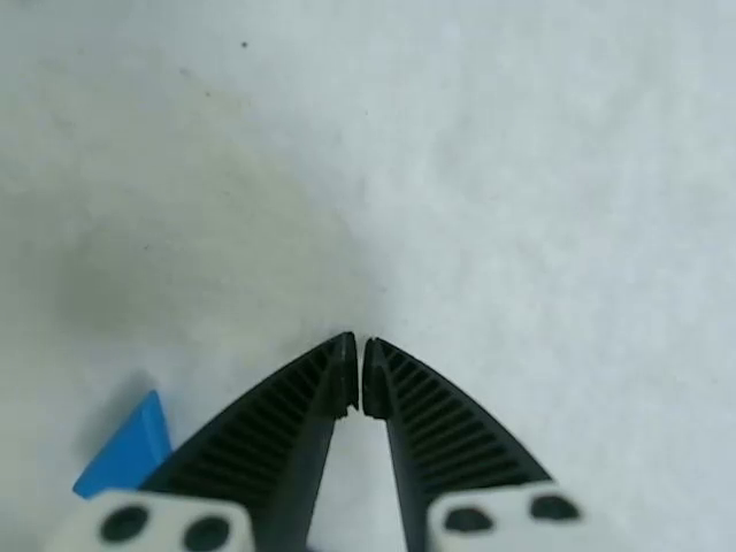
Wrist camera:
Depth comparison between the point at (703, 58) and the point at (85, 313): which is farther?
the point at (85, 313)
whether the point at (196, 457) is farther from the viewer than the point at (404, 299)
True or false?
false
Please give distance of the point at (196, 457) from the point at (404, 299). Measure in inches.
about 2.1 in
Please tell me the depth of the point at (216, 130) as seen from the camera. Measure in inches.
about 4.2 in
Need depth of the point at (602, 225) from the camera. Measure in inches.
about 4.3 in
distance camera the point at (688, 289)
Measure in inches.
about 4.4 in
How far is the point at (216, 130) away from the point at (85, 313), in inches?
about 2.2 in
